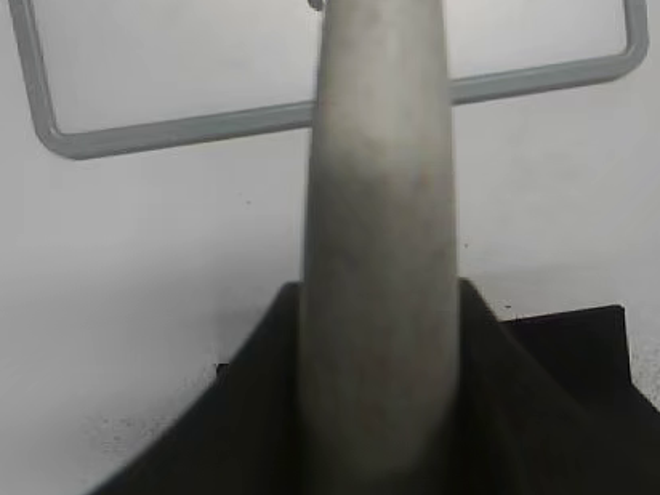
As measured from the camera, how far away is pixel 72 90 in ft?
0.950

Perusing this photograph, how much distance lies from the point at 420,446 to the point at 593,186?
23.9 cm

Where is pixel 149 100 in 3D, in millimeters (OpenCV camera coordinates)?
(-66, -54, 289)

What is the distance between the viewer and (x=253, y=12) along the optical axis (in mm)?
281

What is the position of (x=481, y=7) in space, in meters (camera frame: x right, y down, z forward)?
(0.055, -0.088, 0.278)

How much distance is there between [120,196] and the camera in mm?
302

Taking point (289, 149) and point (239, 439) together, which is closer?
point (239, 439)

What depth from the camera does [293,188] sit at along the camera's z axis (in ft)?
0.982

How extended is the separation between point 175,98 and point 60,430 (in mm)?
137

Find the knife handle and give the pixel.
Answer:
(385,144)

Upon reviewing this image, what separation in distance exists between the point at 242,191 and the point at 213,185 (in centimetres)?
1.1

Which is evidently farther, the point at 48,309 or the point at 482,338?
the point at 48,309

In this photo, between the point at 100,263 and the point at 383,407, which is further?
the point at 100,263

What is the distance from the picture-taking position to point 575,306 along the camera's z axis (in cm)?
30.6

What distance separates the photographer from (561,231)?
29.9 cm

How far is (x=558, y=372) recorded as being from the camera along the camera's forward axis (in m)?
0.307

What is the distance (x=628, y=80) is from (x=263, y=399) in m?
0.246

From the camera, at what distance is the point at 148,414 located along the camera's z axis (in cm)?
32.0
